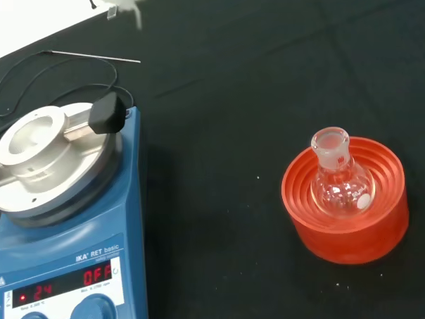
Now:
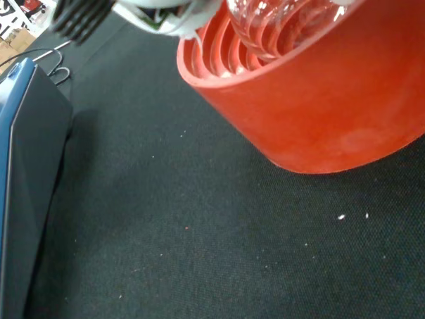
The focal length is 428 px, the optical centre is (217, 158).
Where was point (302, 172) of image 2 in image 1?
[321, 258]
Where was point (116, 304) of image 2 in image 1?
[214, 293]
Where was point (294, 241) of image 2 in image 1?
[315, 289]
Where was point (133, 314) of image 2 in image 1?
[226, 300]
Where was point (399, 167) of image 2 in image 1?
[363, 271]
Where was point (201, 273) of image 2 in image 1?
[266, 290]
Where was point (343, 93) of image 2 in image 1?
[355, 245]
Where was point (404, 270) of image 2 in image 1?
[359, 312]
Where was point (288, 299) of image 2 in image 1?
[311, 312]
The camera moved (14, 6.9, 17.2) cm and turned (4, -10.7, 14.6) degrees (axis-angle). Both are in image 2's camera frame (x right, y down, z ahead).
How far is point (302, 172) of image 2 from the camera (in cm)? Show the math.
Match in image 1: (321, 258)
Lens distortion: small
Corrected for the turn = (321, 258) rotated by (-4, 10.7, -14.6) degrees = (441, 255)
Shift in x = 441 − 302 = 139 px
Pixels from centre = 441 − 217 = 224 px
Depth = (focal length × move right − pixels from centre × move ahead) / shift = (428 × 14 − 224 × 17.2) / 139 = (5992 − 3852.8) / 139 = 2139.2 / 139 = 15.4 cm
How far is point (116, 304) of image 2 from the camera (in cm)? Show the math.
Match in image 1: (214, 293)
Lens distortion: small
Corrected for the turn = (214, 293) rotated by (-4, 10.7, -14.6) degrees = (335, 316)
Shift in x = 335 − 116 = 219 px
Pixels from centre = 335 − 217 = 118 px
Depth = (focal length × move right − pixels from centre × move ahead) / shift = (428 × 14 − 118 × 17.2) / 219 = (5992 − 2029.6) / 219 = 3962.4 / 219 = 18.1 cm
